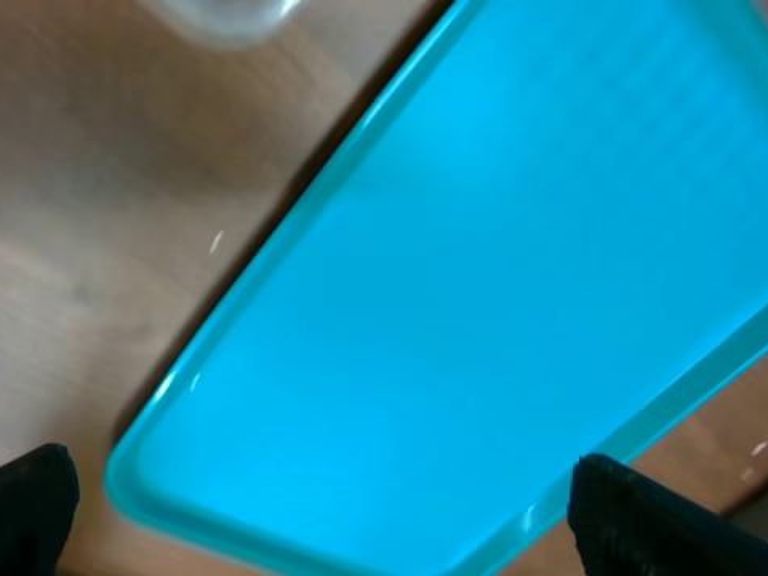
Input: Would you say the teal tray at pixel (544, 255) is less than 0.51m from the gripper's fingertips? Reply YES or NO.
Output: YES
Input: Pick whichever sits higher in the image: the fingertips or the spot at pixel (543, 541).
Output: the fingertips
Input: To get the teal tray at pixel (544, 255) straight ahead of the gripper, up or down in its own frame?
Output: down
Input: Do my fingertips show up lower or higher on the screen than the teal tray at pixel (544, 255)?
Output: lower
